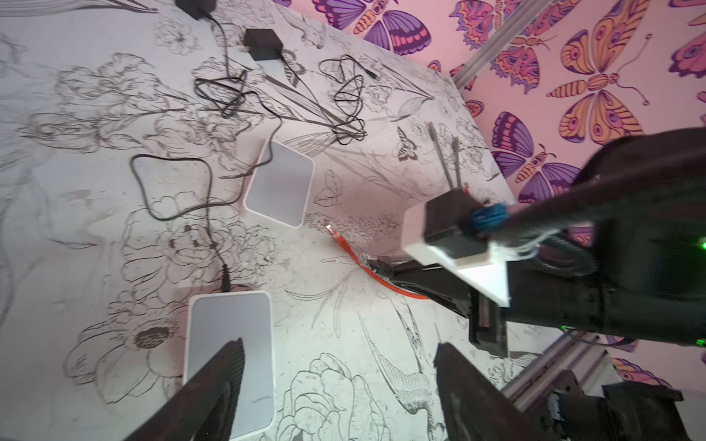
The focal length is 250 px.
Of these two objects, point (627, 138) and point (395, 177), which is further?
point (395, 177)

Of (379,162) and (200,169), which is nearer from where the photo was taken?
(200,169)

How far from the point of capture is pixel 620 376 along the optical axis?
0.55 meters

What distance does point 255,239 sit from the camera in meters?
0.28

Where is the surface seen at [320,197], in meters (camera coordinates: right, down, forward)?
(-0.026, -0.024, 0.345)

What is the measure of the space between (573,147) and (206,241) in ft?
2.62

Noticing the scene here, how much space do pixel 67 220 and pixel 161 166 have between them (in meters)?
0.09

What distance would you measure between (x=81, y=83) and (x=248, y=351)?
30.2 centimetres

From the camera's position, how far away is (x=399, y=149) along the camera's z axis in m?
0.49

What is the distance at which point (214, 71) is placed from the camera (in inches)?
13.43

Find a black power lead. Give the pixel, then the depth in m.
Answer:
[226, 279], 0.238 m

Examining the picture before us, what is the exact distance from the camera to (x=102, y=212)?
220 mm

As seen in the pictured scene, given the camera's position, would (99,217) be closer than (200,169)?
Yes

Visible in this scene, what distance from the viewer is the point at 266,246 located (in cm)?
27.9

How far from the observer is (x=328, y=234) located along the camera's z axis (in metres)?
0.33

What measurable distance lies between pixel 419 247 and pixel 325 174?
23.0 centimetres

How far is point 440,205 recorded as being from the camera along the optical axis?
0.15 meters

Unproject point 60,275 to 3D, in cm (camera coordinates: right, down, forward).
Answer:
(-21.5, 4.4, 19.1)
